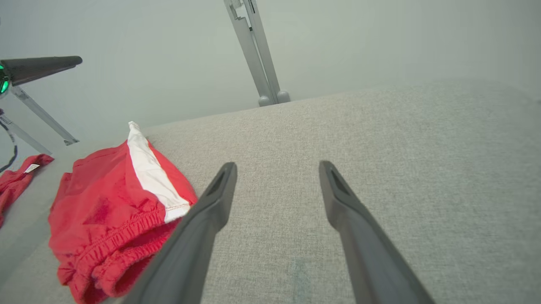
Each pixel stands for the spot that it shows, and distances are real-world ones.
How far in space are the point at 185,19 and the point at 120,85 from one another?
358 mm

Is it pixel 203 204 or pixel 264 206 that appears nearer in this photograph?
pixel 203 204

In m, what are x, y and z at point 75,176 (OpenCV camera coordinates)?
(-0.307, 0.040, 0.317)

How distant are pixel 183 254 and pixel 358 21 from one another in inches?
23.18

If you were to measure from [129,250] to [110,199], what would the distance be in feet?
0.33

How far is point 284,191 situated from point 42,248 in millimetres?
329

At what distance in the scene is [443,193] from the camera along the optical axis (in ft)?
0.55

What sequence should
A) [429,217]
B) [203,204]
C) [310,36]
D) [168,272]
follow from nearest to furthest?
1. [168,272]
2. [203,204]
3. [429,217]
4. [310,36]

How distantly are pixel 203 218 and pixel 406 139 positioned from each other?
22.6 centimetres

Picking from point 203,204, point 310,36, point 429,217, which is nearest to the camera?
point 203,204

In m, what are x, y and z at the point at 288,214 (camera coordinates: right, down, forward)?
(0.017, 0.058, 0.191)

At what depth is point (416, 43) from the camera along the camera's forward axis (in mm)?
494

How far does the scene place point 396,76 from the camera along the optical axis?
55.7 cm

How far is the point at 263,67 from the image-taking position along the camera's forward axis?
1.963 ft

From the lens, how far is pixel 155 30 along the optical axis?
22.05 inches

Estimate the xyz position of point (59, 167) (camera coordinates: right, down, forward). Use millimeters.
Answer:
(-451, 34, 428)

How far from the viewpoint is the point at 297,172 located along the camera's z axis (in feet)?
0.73

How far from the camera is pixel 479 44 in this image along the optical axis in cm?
46.8

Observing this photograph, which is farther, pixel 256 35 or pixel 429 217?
pixel 256 35

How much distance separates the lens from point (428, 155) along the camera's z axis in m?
0.20

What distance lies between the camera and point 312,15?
490 millimetres

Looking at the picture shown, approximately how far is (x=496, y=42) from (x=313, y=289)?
2.257ft

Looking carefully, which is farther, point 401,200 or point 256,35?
point 256,35
